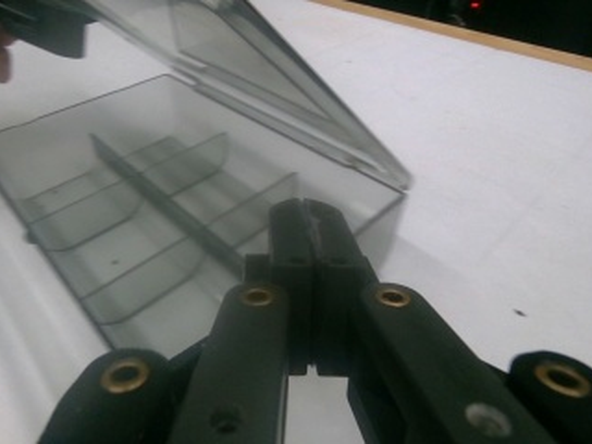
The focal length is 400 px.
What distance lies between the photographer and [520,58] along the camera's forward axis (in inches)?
15.82

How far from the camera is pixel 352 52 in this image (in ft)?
1.337

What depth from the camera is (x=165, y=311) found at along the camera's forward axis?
0.172 meters

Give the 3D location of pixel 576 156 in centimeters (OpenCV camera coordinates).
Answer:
(18.2, -4.3, 27.4)

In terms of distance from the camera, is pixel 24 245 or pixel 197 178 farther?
pixel 197 178

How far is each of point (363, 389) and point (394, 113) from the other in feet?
0.900

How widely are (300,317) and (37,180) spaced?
225mm

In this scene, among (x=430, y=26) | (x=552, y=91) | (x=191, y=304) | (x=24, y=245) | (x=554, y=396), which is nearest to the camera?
(x=554, y=396)

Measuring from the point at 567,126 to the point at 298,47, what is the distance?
0.829 feet

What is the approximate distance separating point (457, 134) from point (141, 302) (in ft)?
0.783

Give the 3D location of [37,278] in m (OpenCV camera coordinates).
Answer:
(-0.124, 0.027, 0.185)

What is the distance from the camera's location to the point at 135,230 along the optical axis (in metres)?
0.210

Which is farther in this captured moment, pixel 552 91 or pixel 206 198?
pixel 552 91

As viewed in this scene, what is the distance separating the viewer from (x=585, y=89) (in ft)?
1.148

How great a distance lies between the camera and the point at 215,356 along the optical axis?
5.7 centimetres

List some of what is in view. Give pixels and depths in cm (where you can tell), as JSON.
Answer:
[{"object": "box", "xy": [156, 213], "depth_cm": 22.0}, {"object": "lid", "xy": [248, 63]}]

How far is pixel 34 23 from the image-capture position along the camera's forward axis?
0.185 m

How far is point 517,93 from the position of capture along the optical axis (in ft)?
1.123
